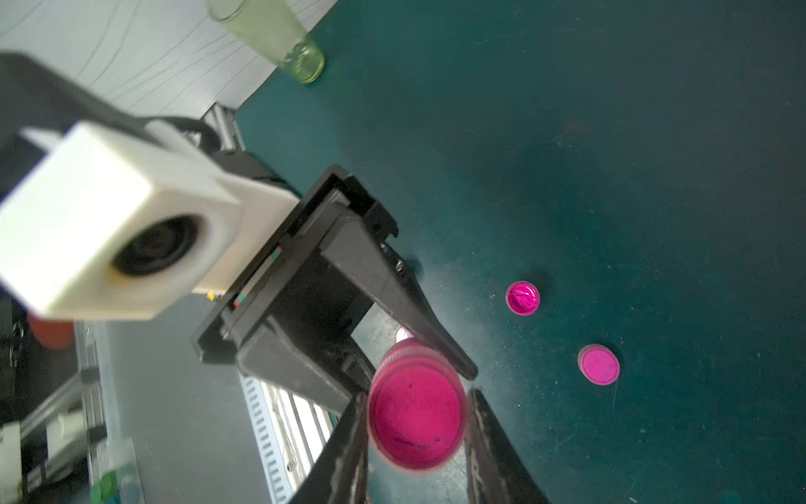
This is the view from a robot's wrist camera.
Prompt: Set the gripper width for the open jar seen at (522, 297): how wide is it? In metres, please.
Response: 0.034 m

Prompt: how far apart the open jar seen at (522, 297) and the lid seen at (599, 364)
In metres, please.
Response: 0.091 m

